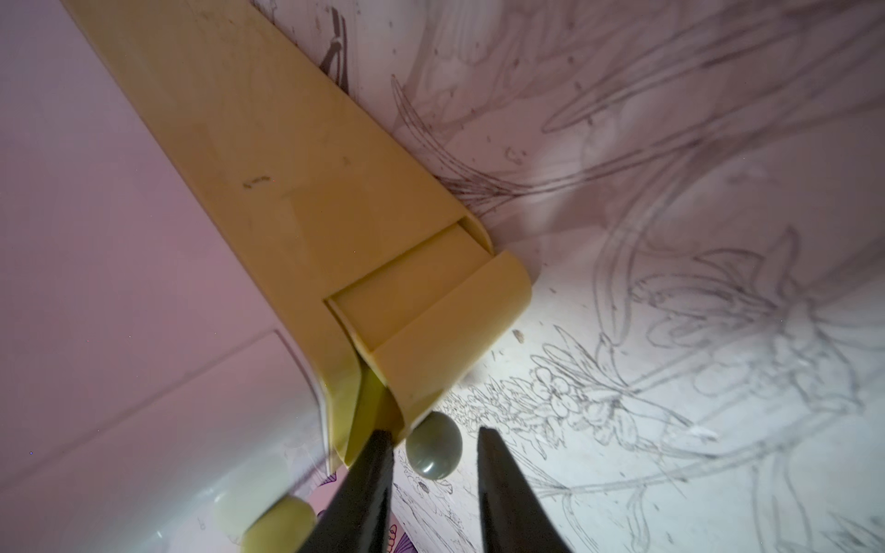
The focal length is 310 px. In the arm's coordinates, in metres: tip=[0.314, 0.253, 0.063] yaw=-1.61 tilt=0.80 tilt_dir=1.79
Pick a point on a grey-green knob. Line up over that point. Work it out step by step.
Grey-green knob: at (433, 450)
Where the gripper would land: (534, 342)
Error right in the image: about -0.016 m
Error up in the image: about -0.047 m
Image right, in the arm's axes = (cos(yaw), sin(yaw)) = (cos(-1.61), sin(-1.61)) = (-0.039, -0.999)
Image up, in the arm's axes = (-sin(yaw), cos(yaw)) = (0.999, -0.039)
Move = error right * image right + error up * image up = -0.016 * (-0.039, -0.999) + (-0.047) * (0.999, -0.039) = (-0.046, 0.018) m
Target = tip + move = (0.314, 0.253) + (-0.046, 0.018) = (0.268, 0.271) m
Length of the move = sqrt((-0.046)^2 + 0.018^2) = 0.049 m
Lined up before the move (within 0.02 m)? 0.049 >= 0.02, so no
